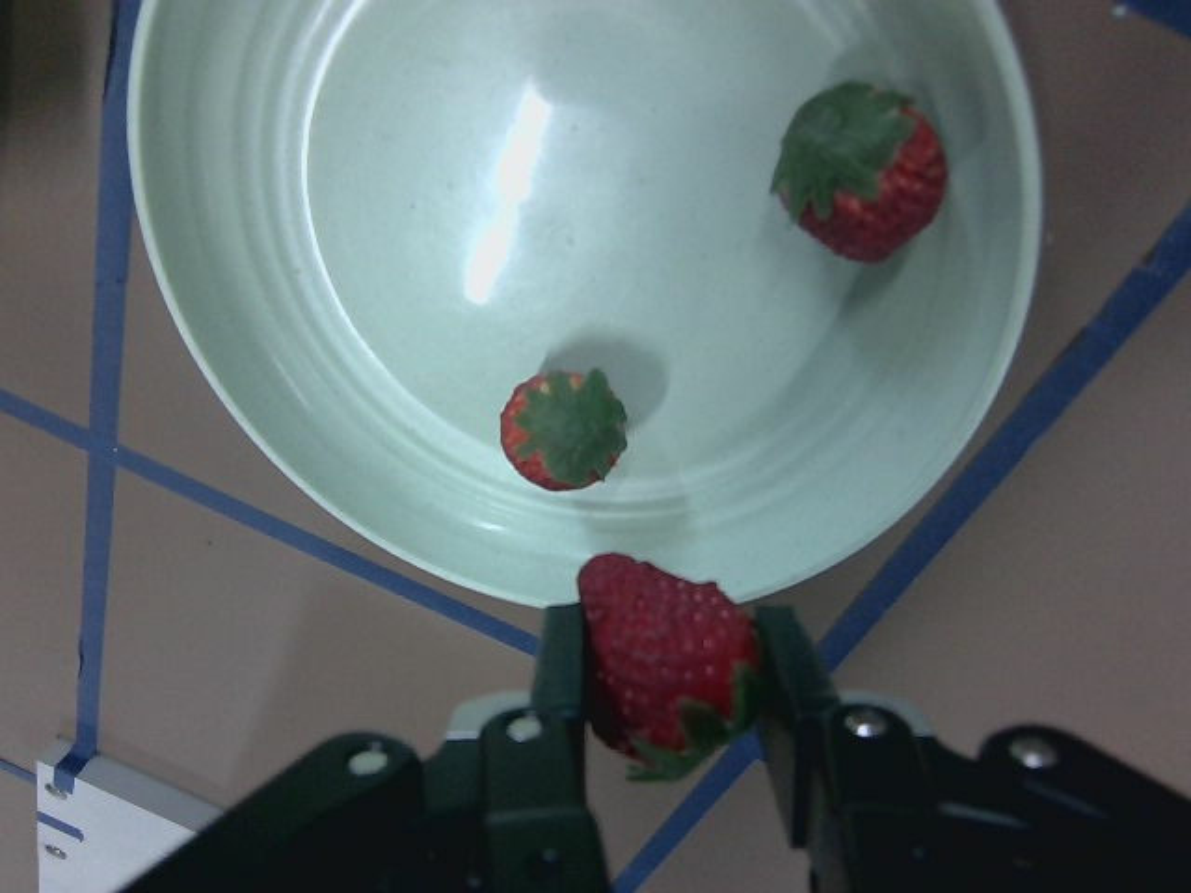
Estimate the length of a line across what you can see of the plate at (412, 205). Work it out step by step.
Physical size ≈ 19.4 cm
Endpoints: (168, 303), (1028, 303)
Apparent size = 1028 - 168 = 860 px
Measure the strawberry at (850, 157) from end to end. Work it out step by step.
Physical size ≈ 3.2 cm
Endpoints: (806, 104), (914, 234)
Apparent size = √((914 - 806)² + (234 - 104)²) = 169 px
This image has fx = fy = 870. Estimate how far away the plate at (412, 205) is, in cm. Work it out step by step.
Depth = focal length × physical size / apparent size = 870 × 19.4 / 860 = 19.6 cm
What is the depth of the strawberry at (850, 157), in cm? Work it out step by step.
Depth = focal length × physical size / apparent size = 870 × 3.2 / 169 = 16.5 cm
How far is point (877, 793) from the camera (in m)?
0.094
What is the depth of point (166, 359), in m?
0.260
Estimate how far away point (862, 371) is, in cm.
20.2
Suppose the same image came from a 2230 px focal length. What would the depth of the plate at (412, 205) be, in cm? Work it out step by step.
Depth = focal length × physical size / apparent size = 2230 × 19.4 / 860 = 50.3 cm
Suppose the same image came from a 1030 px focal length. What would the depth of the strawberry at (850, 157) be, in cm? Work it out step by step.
Depth = focal length × physical size / apparent size = 1030 × 3.2 / 169 = 19.5 cm
